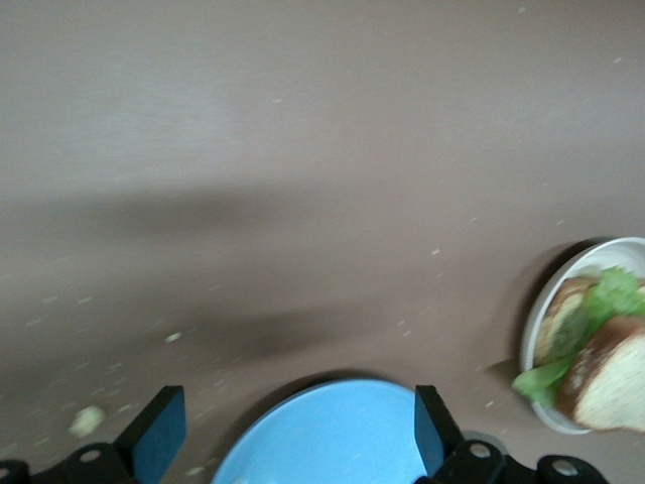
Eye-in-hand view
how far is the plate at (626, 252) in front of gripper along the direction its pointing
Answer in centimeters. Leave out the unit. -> 21.6
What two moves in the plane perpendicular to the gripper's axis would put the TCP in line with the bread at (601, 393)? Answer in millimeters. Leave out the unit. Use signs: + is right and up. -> [236, -72]
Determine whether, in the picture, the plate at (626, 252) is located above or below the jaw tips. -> above
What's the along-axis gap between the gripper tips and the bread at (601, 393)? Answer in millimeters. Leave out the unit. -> 148
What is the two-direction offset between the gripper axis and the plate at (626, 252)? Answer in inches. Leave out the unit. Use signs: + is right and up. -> [11.9, 1.5]
